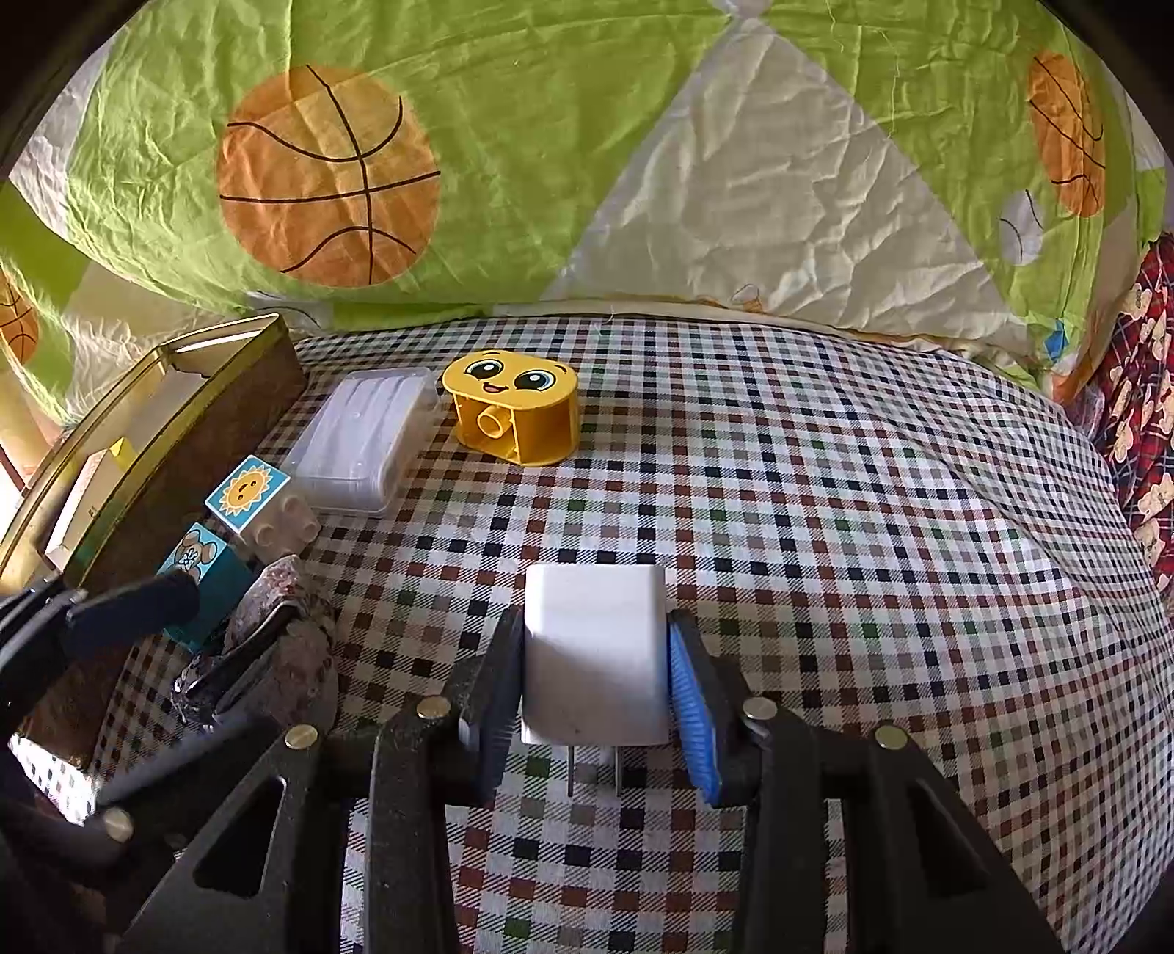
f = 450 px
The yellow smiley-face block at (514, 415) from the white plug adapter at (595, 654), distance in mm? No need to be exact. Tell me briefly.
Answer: About 100 mm apart.
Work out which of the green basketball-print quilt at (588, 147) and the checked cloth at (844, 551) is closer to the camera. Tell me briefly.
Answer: Closer: the checked cloth
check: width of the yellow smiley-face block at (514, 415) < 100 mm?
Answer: yes
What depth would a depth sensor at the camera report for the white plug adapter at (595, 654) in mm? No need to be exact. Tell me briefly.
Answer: Roughly 105 mm.
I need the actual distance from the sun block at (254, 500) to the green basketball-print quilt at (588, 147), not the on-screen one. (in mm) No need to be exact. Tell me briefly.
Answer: Approximately 225 mm.
